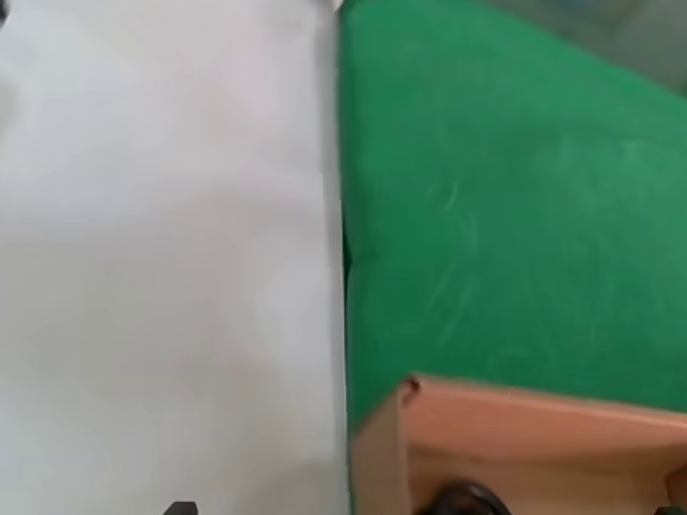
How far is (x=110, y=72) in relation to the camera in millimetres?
360

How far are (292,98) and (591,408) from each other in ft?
0.87

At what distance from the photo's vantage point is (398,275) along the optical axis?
1.103 feet

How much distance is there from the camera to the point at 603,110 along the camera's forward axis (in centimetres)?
57.5

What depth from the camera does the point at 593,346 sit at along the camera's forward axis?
36.2 centimetres

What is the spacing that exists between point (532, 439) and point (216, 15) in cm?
33.6

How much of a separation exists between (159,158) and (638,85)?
530 mm

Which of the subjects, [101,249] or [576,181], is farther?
[576,181]

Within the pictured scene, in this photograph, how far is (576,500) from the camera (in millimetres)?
286

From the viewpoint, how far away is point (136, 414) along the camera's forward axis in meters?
0.25

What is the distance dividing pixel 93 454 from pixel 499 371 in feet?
0.61

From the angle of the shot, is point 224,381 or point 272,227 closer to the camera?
point 224,381

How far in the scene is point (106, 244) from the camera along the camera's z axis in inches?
11.43

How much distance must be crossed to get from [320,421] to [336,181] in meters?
0.16

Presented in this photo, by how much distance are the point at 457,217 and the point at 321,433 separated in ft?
0.55

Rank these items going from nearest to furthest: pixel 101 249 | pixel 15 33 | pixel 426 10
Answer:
pixel 101 249
pixel 15 33
pixel 426 10

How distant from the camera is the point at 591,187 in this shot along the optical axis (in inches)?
18.77

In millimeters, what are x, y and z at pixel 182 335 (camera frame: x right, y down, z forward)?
(-66, 33, 278)

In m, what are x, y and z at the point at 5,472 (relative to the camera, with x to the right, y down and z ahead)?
(-0.109, 0.070, 0.220)

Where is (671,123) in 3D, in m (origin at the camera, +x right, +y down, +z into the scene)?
(0.332, -0.136, 0.627)

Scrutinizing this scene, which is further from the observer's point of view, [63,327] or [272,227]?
[272,227]

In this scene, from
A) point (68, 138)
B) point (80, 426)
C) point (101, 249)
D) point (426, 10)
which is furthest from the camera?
point (426, 10)

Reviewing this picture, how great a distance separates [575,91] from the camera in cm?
57.7
